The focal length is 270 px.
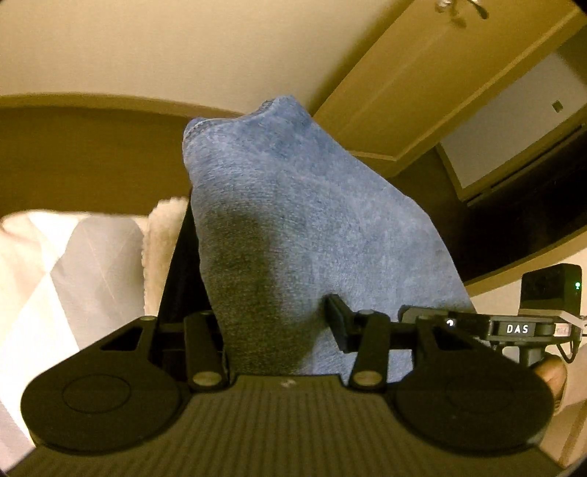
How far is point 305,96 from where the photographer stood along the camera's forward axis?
1048 millimetres

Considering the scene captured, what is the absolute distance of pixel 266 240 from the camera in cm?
11.3

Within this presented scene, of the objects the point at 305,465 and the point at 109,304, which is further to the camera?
the point at 109,304

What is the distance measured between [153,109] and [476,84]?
129.8 centimetres

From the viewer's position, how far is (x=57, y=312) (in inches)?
7.74

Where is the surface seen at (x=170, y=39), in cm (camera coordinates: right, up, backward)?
(-36.8, 61.5, -63.8)

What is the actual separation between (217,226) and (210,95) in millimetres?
1021

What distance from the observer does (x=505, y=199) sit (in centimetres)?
183.4

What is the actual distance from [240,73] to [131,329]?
0.999m

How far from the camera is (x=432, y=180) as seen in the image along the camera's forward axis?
6.308 feet

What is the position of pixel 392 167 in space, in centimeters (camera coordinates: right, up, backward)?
(56.2, 38.7, -140.3)

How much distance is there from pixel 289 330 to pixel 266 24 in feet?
2.919

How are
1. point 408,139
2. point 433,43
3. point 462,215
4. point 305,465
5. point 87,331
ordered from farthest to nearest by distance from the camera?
point 462,215, point 408,139, point 433,43, point 87,331, point 305,465

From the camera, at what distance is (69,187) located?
0.682m

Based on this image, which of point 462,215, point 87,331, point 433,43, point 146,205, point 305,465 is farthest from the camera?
point 462,215

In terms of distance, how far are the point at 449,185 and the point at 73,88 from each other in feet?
8.528

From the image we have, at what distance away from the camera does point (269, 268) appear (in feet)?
0.365

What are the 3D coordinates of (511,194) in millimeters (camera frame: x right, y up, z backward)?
(1870, 366, -1757)

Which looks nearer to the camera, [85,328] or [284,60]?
[85,328]

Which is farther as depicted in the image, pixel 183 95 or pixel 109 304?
pixel 183 95

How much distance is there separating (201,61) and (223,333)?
0.952m

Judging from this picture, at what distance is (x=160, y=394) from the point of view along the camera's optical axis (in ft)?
0.173

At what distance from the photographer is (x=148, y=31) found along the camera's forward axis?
1.898 feet
